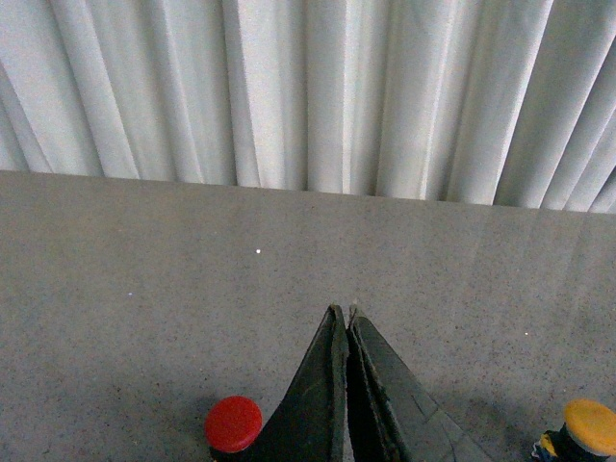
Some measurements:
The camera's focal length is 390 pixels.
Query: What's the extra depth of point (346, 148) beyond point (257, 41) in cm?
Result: 10.3 centimetres
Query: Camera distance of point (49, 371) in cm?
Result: 36.4 centimetres
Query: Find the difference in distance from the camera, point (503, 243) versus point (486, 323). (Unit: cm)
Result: 15.2 centimetres
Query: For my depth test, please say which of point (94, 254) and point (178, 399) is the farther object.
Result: point (94, 254)
